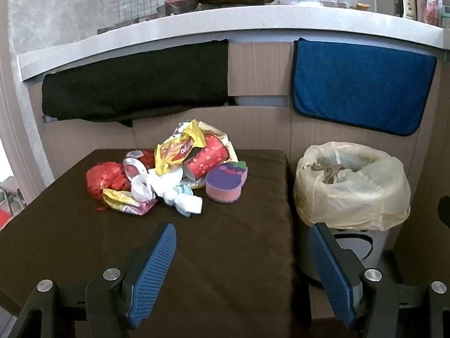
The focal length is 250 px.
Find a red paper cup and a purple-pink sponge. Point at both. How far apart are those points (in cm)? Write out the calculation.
Red paper cup: at (207, 162), depth ~ 45.7 cm
Purple-pink sponge: at (226, 183), depth ~ 43.2 cm
Gap across the image ~ 5.3 cm
Depth gap = 45.7 - 43.2 = 2.5 cm
Total distance = sqrt(gap across the image**2 + depth gap**2) = sqrt(5.3**2 + 2.5**2) = 5.9 cm
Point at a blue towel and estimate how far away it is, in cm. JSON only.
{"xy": [360, 86], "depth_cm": 50.8}
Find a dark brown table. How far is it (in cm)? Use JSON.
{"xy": [224, 276], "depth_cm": 29.0}
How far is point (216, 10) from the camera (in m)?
0.463
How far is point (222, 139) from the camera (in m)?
0.550
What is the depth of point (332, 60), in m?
0.494
